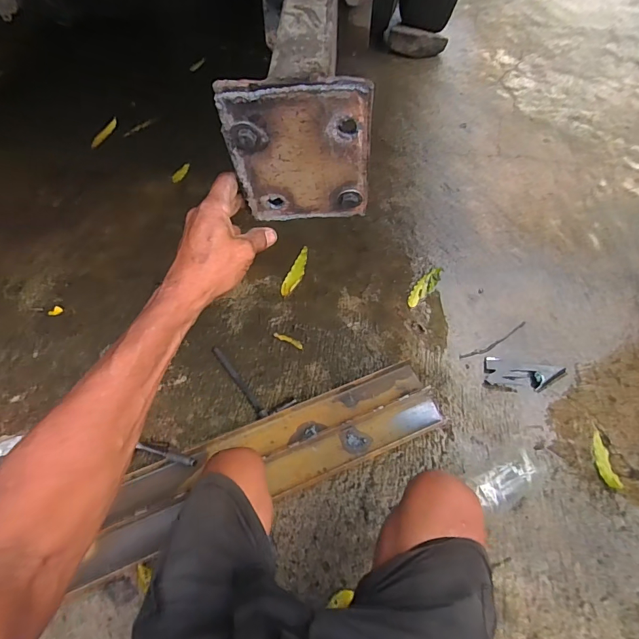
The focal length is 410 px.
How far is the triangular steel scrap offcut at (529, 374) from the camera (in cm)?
96.1
